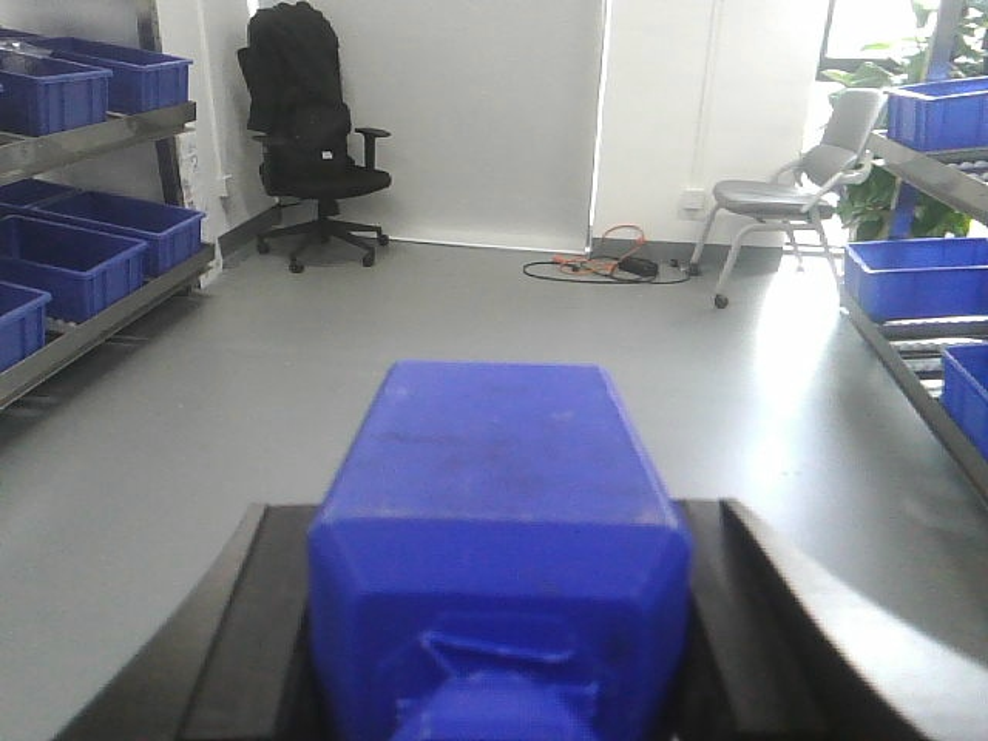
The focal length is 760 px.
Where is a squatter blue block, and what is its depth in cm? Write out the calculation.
Location: (499, 539)
Edge pixels: (309, 551), (689, 551)
Size in the image = 689 − 309 = 380 px
Physical size ≈ 3.8 cm
Depth = focal length × physical size / size in the image = 760 × 3.8 / 380 = 7.6 cm
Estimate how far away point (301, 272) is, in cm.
351.7
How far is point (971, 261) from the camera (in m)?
2.569
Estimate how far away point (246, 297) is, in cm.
320.3
